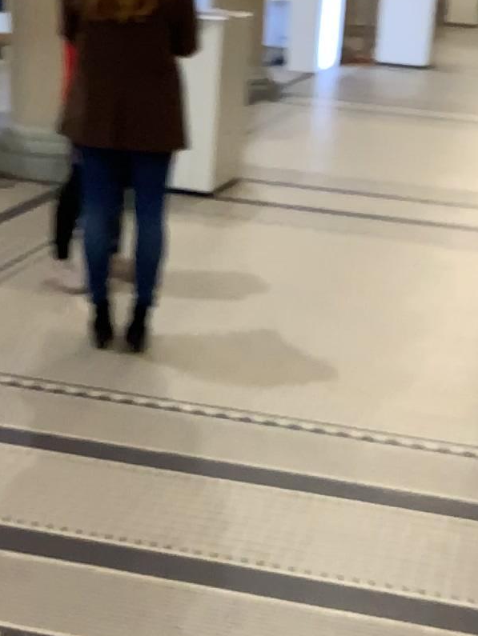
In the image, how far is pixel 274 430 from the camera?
4010 mm

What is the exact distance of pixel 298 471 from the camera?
3.72 metres

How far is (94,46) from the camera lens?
14.1 ft

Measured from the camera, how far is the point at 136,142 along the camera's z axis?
4.41 metres

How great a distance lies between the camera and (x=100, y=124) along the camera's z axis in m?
4.38

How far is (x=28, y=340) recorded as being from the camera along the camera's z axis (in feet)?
15.2

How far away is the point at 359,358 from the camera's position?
467cm

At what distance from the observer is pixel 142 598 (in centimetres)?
299
